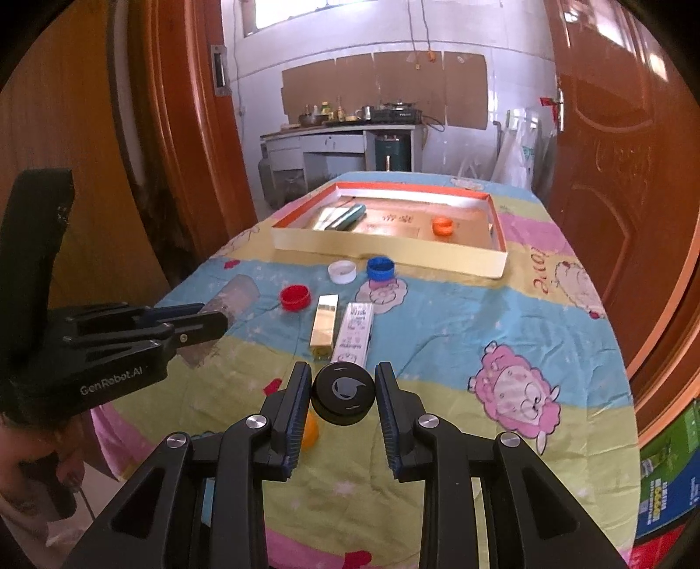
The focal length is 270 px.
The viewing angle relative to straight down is 54 deg.
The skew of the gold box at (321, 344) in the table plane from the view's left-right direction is 86 deg.
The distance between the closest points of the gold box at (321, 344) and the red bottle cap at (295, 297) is 1.8 centimetres.
